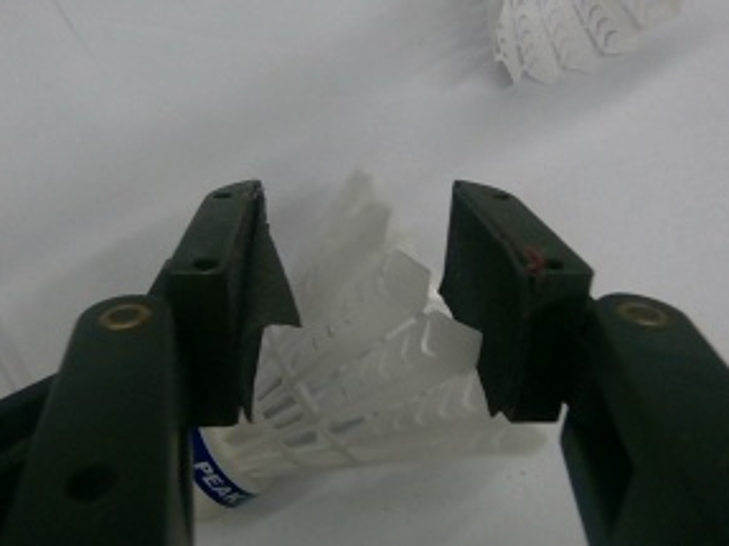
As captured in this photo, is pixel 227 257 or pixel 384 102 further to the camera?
pixel 384 102

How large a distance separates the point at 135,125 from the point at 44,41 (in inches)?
1.43

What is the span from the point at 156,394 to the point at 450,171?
110mm

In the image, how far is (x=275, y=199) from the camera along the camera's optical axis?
145 millimetres

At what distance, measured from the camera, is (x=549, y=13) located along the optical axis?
16.2cm

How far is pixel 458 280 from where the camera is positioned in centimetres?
11.0

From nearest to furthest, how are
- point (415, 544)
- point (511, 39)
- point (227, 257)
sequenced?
1. point (227, 257)
2. point (415, 544)
3. point (511, 39)

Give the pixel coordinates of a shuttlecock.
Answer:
(364, 364)

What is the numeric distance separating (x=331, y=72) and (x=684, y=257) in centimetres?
10.9

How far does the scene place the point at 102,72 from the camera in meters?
0.146

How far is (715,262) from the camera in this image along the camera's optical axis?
0.154 meters

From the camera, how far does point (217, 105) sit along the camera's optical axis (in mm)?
148

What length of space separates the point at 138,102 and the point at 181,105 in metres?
0.012

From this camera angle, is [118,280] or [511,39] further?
[511,39]

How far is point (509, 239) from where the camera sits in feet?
0.292

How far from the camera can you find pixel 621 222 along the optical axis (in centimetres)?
15.4

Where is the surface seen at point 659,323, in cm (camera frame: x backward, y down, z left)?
(-7.7, 0.7, -4.0)

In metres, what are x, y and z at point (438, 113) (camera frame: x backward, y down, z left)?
(-0.153, -0.044, -0.020)
